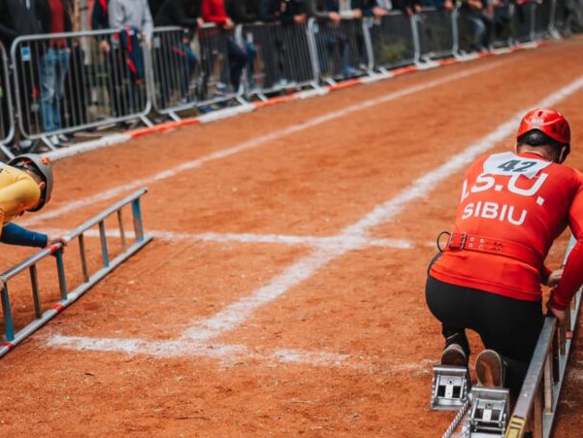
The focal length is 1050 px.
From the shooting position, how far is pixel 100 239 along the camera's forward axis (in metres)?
7.96

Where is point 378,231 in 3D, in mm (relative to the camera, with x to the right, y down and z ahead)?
(701, 103, 8418)

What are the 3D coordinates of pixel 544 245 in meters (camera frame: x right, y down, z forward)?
(1.18, 0.12, 4.88)

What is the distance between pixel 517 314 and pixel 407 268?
2641 millimetres

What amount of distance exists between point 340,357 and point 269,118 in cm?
992

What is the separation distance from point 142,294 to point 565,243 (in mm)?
3266

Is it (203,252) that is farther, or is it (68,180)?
(68,180)

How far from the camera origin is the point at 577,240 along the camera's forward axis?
4849 mm

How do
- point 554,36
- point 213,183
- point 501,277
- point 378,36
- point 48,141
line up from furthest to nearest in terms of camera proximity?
point 554,36
point 378,36
point 48,141
point 213,183
point 501,277

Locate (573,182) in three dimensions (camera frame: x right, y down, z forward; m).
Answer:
(1.33, -0.17, 4.97)

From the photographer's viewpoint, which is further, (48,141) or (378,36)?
(378,36)

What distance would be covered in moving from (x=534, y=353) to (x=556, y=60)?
803 inches

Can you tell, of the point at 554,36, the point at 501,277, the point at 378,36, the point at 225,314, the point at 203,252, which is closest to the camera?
the point at 501,277

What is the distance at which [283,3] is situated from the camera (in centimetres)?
1780

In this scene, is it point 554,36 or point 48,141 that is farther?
point 554,36

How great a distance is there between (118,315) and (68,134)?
24.3 ft

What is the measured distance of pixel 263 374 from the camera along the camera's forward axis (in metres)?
5.57

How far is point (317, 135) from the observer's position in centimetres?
1356

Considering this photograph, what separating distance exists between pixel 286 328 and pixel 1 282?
5.53 ft

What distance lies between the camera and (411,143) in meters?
12.6

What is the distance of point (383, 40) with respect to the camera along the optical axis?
2202 centimetres

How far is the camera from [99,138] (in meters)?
13.7

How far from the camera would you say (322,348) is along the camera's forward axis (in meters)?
5.92
